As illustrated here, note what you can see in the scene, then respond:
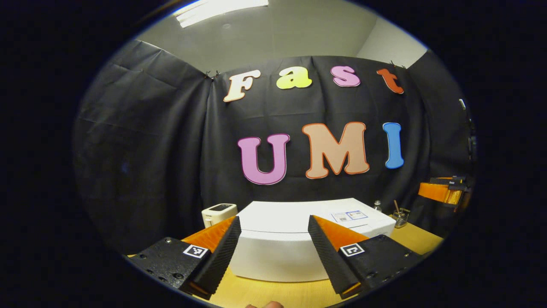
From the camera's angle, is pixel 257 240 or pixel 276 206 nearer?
pixel 257 240

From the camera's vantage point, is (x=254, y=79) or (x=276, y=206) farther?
(x=254, y=79)

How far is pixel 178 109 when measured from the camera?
67.0 cm

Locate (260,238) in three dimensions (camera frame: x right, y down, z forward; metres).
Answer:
(-0.024, 0.184, 0.223)

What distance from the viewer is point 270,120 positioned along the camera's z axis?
743mm

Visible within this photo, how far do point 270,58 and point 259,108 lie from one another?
25.63 inches

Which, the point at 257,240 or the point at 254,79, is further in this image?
the point at 254,79

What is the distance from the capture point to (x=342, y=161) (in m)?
0.60

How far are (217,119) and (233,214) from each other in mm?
698

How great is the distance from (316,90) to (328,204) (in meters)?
0.69

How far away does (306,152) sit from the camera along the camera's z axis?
2.160 ft

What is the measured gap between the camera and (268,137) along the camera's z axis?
0.73 metres

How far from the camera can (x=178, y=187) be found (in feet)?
2.10

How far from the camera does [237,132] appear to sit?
81.0 centimetres

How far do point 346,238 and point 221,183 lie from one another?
32.81 inches

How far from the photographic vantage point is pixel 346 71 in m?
0.65

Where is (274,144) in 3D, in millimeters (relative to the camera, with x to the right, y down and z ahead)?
(11, -71, 717)
